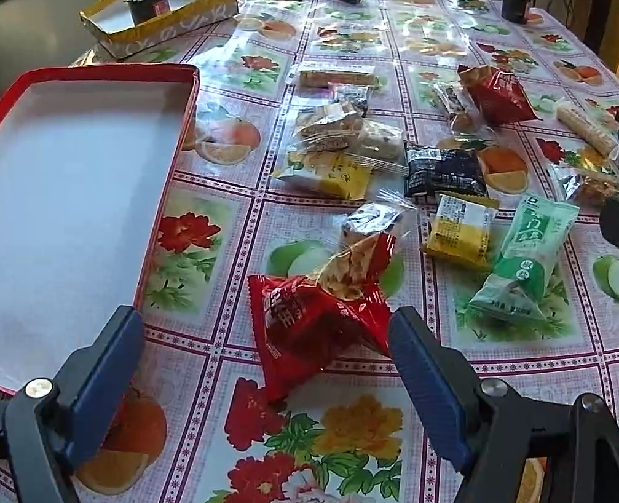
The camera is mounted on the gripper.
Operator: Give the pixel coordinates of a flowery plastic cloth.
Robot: <332, 457>
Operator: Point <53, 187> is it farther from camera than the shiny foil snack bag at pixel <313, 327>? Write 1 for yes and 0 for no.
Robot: 1
